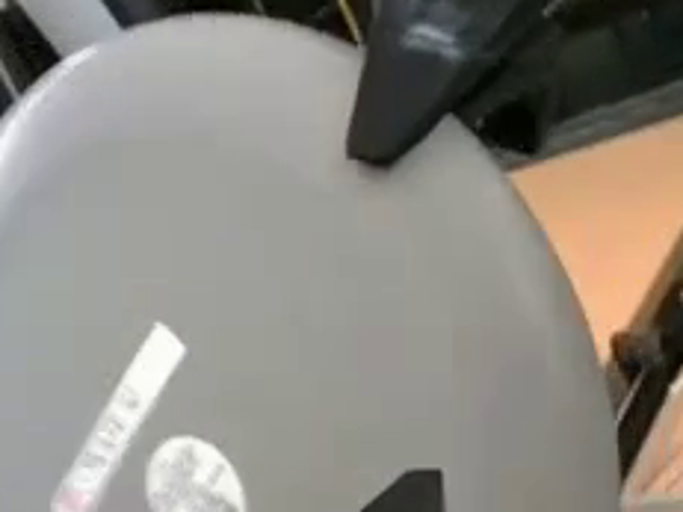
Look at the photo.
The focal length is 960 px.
1. What's the distance from my viewpoint to the point at [480, 205]? No need to be exact.
around 0.25 m
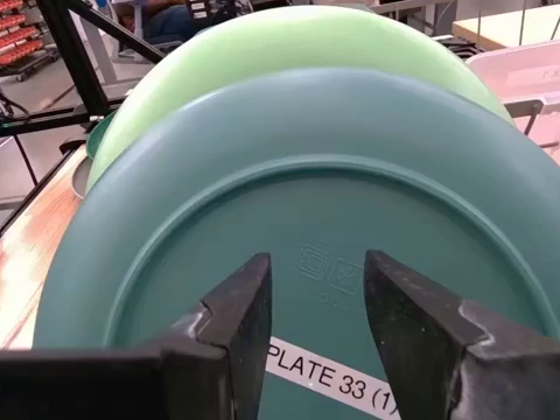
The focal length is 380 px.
2. What's the distance from my viewpoint to the point at [25, 319]? No need to be exact.
around 0.34 m
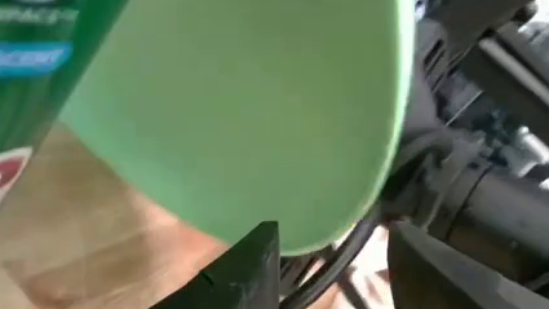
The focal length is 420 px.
3. What's the distance from my viewpoint to the point at [442, 256]? No need to be exact.
around 0.08 m
